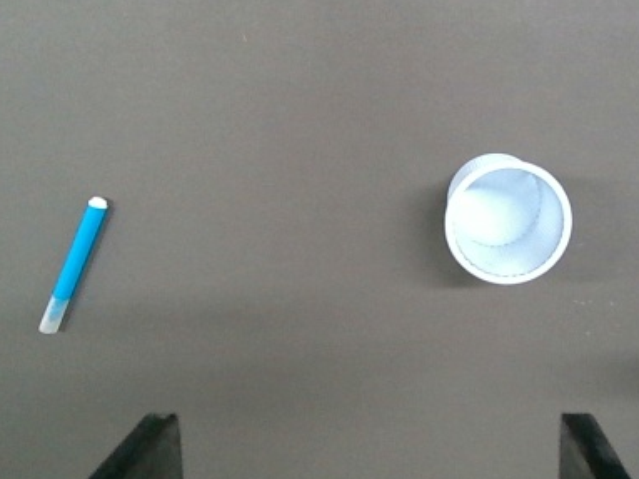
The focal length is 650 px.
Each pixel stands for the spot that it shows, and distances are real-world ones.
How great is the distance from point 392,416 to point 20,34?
0.463 meters

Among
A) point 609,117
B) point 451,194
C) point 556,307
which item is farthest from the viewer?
point 556,307

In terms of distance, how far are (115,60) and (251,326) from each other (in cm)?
25.6

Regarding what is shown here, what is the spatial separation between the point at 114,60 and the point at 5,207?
0.540 ft

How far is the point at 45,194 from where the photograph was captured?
1.951ft

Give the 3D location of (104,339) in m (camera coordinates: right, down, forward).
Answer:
(-0.193, 0.090, 0.618)

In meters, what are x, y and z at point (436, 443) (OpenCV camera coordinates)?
(0.109, 0.189, 0.598)

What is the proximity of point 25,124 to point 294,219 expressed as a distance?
0.801ft

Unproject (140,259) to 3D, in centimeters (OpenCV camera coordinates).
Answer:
(-15.6, 1.7, 59.6)

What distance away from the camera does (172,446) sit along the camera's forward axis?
16.1 centimetres

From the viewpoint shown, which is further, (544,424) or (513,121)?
(544,424)

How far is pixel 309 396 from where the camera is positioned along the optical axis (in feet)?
1.982

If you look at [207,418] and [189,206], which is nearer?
[189,206]

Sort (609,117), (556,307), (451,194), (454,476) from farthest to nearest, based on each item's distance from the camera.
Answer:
1. (454,476)
2. (556,307)
3. (609,117)
4. (451,194)

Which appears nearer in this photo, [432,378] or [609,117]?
[609,117]

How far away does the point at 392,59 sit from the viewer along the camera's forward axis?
52.9 cm

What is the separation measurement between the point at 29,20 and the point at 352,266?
342 millimetres

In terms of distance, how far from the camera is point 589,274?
1.790 ft

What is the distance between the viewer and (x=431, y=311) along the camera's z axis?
572 millimetres

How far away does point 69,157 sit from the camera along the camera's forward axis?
1.918 feet

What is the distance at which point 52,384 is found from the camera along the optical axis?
63.4 cm

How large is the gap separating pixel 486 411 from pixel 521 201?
0.199 meters

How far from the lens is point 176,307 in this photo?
0.602 m
